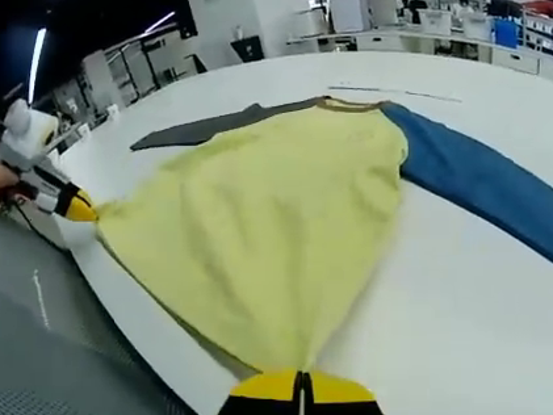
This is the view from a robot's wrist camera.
Query: Is the collar near (353, 107) less than 60 cm from the camera? (yes/no)
Result: Yes.
Query: Who is nearer to the camera, pixel (189, 82) or pixel (126, 269)?
Result: Pixel (126, 269).
Query: how much further is pixel (91, 99) than pixel (220, 219) from the cam
In centimetres, please.
Result: 416.9 cm.
Query: What's the z-distance of pixel (418, 372) from the camera, in centimetres?
Result: 11.6 cm.
